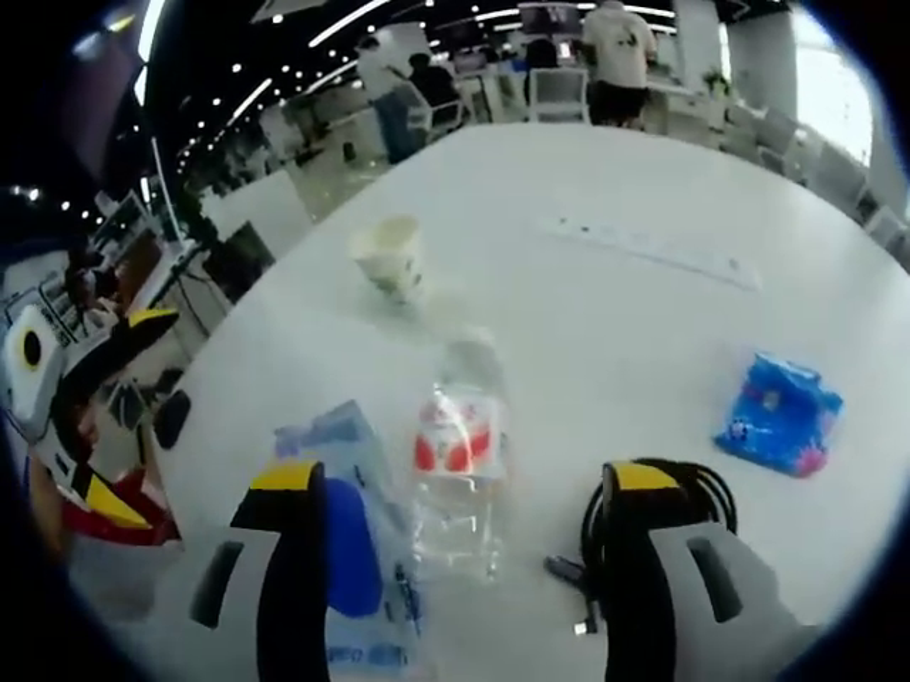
What's the grasp width for the cup seen at (387, 252)? Roughly is fine.
57 millimetres
